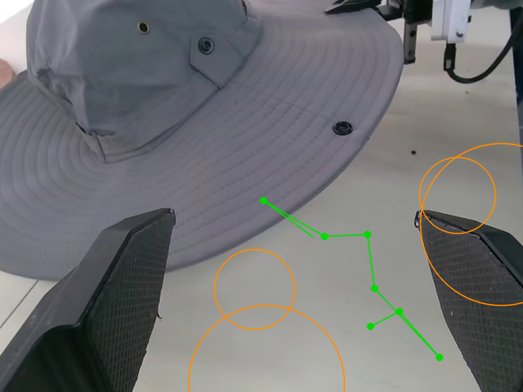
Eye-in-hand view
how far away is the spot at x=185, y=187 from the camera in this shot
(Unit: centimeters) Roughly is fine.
18 cm

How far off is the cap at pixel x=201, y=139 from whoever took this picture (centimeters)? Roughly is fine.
19 cm

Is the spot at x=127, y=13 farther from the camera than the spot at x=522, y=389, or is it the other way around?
The spot at x=127, y=13

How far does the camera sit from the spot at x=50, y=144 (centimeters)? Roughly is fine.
22 cm

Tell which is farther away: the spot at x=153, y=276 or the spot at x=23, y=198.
The spot at x=23, y=198

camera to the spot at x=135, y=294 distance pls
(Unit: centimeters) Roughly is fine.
7 cm

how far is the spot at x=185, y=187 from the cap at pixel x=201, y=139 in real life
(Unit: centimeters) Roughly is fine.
3 cm

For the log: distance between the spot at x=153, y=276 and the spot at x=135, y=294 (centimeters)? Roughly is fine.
1 cm

